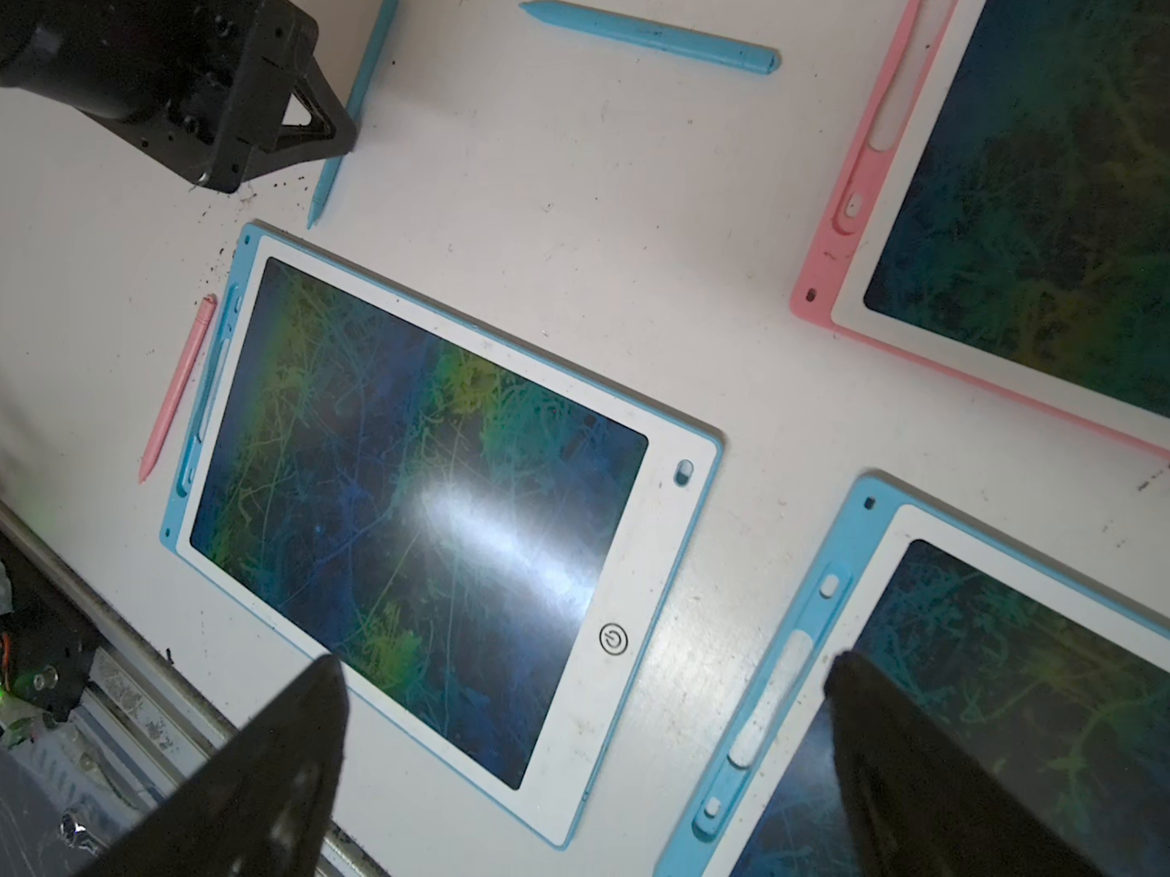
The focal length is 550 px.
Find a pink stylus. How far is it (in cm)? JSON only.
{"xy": [210, 302], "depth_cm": 32.4}
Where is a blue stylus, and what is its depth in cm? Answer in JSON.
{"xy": [734, 53], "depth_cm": 22.6}
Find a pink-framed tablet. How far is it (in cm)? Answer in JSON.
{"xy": [1083, 234], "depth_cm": 18.6}
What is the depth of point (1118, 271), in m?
0.183
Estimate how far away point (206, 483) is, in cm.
32.4
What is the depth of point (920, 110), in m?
0.203
